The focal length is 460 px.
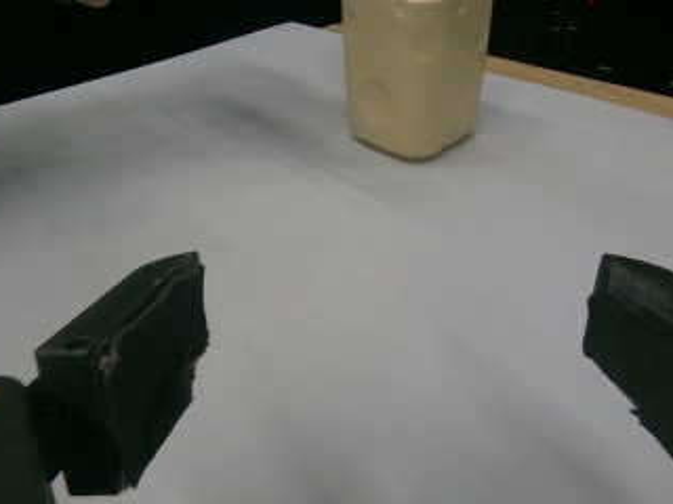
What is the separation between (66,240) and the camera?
0.294 meters

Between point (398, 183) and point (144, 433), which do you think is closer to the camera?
point (144, 433)

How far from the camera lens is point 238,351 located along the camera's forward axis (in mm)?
217

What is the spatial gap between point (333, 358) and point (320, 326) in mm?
20

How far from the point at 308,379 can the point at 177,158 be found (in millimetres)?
238

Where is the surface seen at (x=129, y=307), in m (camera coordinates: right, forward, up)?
(-0.032, 0.071, -0.009)

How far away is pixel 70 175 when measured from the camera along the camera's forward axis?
0.357 m

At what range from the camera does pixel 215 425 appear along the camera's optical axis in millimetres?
189

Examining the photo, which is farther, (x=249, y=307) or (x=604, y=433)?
(x=249, y=307)

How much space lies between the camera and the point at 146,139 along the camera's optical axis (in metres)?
0.396

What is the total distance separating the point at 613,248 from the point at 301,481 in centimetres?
20.5

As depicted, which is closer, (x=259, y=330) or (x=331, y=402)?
(x=331, y=402)

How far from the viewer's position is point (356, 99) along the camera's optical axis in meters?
0.335

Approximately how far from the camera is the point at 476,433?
177mm

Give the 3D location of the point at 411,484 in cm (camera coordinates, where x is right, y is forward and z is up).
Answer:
(2.7, 16.5, -8.5)

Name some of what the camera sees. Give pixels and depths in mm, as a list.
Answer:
- cream square cup (415, 70): 287 mm

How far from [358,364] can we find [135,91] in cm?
41.6

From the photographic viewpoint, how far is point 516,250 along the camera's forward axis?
25.5 cm
